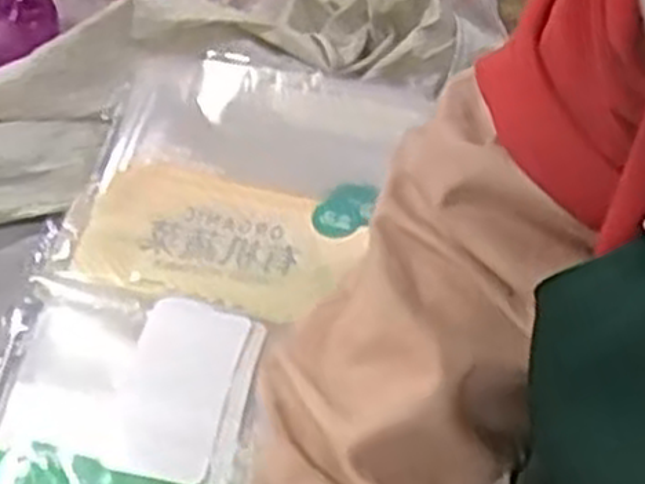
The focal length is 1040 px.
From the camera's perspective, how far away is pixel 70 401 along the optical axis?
1.940 feet

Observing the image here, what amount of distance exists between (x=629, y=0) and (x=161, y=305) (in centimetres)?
38.2

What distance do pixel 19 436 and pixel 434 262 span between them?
0.29 metres

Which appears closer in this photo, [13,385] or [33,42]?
[13,385]

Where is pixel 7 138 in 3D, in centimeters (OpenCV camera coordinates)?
(-20.9, -6.9, 69.4)

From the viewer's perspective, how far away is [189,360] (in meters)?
0.59

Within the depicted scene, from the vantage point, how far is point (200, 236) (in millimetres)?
665

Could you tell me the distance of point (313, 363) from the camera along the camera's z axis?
0.43 meters

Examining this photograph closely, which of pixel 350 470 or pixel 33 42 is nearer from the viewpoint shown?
pixel 350 470

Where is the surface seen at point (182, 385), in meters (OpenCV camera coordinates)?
(-0.077, 0.078, 0.587)

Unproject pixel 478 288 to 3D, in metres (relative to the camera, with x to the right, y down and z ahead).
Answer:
(0.059, 0.017, 0.394)

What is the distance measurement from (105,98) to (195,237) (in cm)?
12.9

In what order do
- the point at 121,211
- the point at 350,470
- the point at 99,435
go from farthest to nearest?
1. the point at 121,211
2. the point at 99,435
3. the point at 350,470

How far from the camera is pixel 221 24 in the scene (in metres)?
0.69

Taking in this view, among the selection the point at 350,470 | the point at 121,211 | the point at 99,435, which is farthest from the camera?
the point at 121,211

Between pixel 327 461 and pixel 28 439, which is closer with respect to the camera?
pixel 327 461

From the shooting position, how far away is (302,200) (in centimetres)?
67.8

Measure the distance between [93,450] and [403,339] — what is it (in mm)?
247

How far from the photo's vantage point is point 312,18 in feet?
2.35

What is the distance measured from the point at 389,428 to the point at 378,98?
0.35 m

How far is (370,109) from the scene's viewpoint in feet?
2.27

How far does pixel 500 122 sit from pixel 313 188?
301 millimetres

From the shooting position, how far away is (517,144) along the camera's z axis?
378 mm
